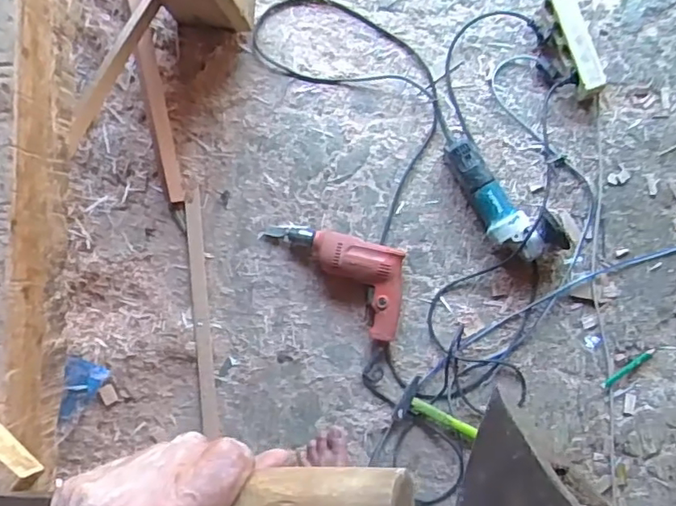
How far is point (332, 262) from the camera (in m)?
1.036
